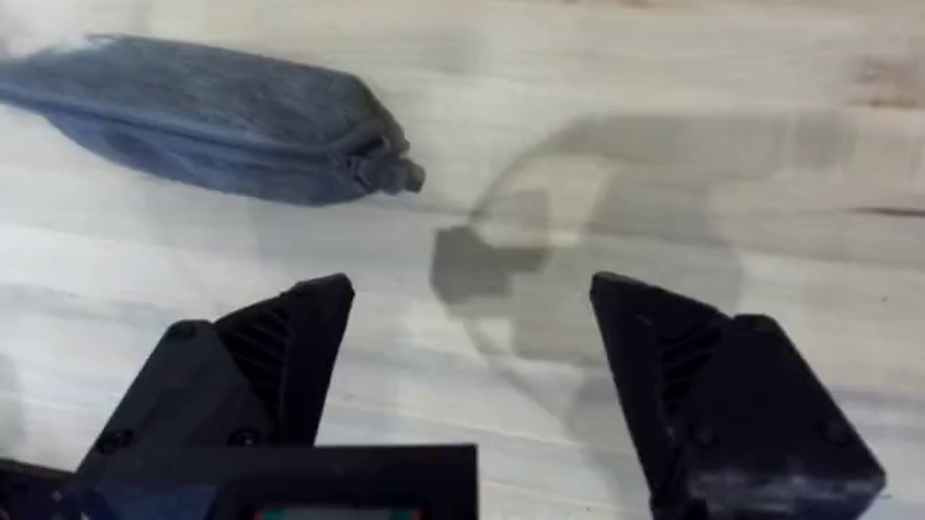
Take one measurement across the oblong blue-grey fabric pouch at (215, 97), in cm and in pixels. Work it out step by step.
Physical size ≈ 8.5 cm
Edges: (200, 185), (224, 49)
Size in the image = √((224 − 200)² + (185 − 49)²) = 138 px
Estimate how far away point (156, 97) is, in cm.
28.1
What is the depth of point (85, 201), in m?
0.391
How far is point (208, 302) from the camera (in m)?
0.390
